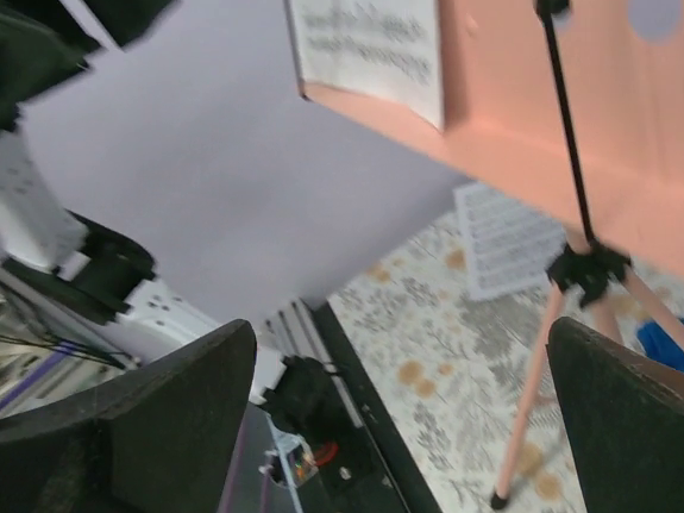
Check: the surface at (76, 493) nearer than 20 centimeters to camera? Yes
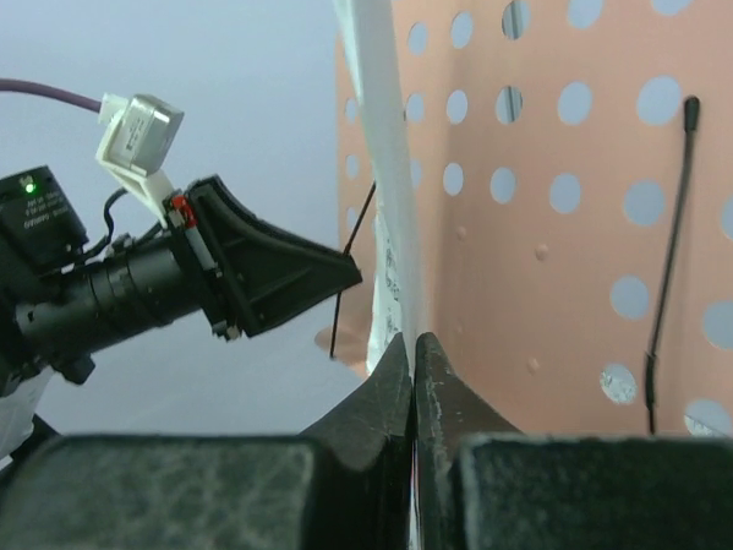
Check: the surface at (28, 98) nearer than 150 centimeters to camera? Yes
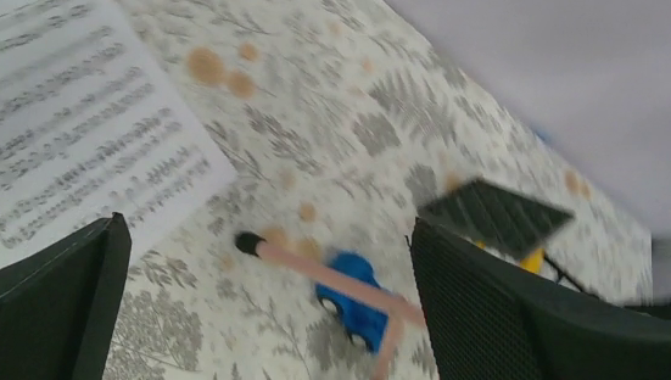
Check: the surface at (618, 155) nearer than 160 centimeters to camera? Yes
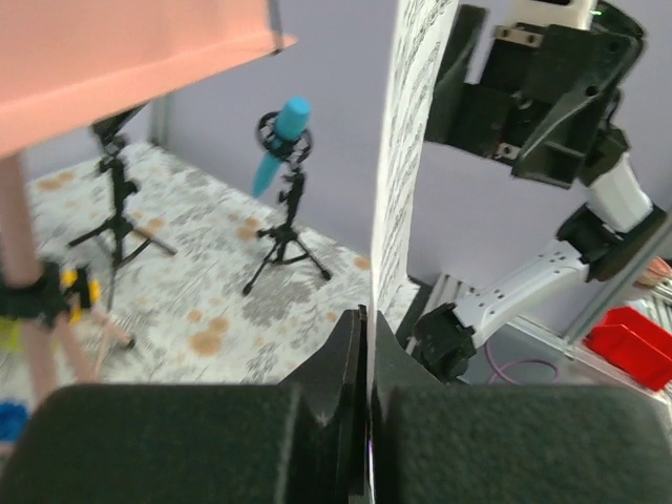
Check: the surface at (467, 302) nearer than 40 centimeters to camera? No
